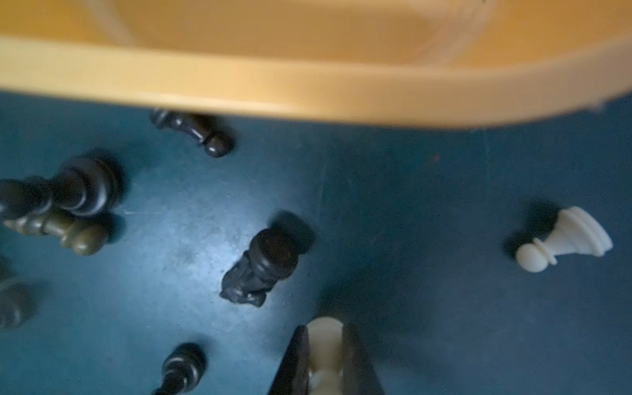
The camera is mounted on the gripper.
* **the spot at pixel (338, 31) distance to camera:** 3.5 inches
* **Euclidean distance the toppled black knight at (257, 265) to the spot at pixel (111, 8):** 3.6 inches
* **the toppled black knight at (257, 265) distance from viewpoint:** 3.6 inches
